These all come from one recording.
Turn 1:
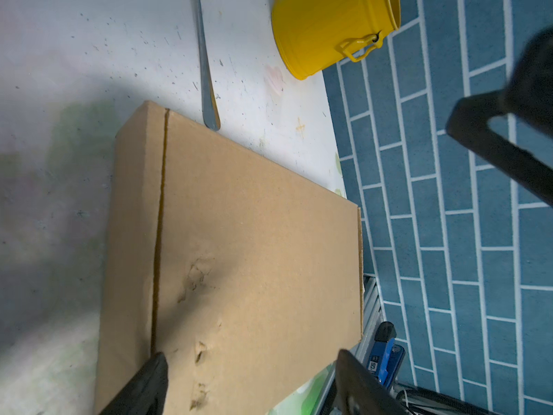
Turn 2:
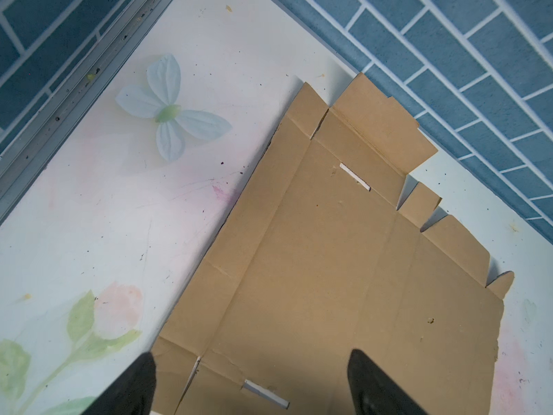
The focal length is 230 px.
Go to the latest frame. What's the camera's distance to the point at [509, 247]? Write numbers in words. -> nineteen inches
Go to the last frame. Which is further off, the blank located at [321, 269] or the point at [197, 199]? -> the blank located at [321, 269]
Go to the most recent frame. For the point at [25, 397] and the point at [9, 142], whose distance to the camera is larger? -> the point at [9, 142]
